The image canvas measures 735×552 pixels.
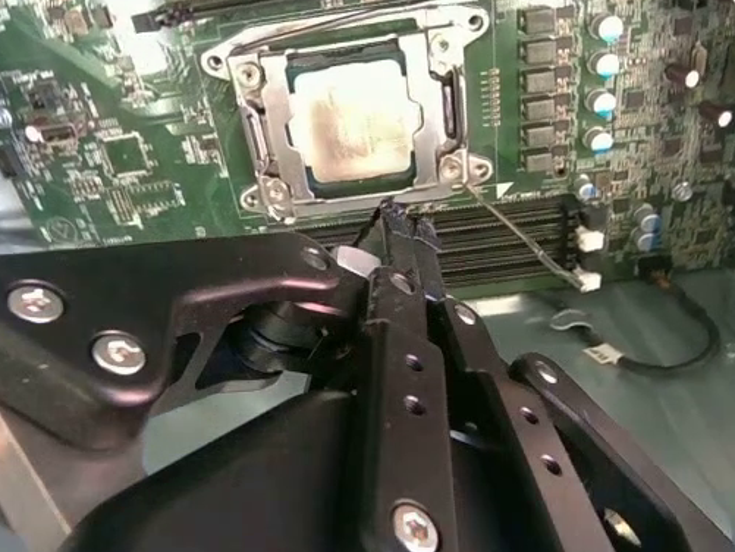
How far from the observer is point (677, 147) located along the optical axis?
0.749 ft

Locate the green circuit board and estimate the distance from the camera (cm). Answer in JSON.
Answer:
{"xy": [110, 147], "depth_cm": 22.6}

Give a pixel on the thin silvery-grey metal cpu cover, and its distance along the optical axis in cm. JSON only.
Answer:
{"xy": [258, 115], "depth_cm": 21.4}

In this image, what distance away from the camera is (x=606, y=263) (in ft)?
0.847

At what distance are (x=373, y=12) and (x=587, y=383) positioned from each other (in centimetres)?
15.6

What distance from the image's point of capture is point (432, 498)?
0.067 meters

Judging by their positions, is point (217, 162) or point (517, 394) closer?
point (517, 394)

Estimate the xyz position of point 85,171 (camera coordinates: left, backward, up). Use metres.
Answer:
(0.114, -0.231, 0.042)

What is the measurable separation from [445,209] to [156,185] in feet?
0.389

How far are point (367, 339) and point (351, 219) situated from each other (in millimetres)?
151

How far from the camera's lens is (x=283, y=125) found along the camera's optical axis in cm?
21.5

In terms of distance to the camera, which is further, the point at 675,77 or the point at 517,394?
the point at 675,77

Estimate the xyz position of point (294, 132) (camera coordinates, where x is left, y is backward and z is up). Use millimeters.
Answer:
(27, -217, 53)

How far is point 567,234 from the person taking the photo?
0.241m

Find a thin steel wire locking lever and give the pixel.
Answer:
[539,251]

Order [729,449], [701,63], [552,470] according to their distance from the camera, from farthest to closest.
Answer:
[701,63], [729,449], [552,470]

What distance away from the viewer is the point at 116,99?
0.216m

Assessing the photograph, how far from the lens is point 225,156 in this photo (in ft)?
0.750

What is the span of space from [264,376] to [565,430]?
0.056 metres

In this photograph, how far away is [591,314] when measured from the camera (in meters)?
0.250
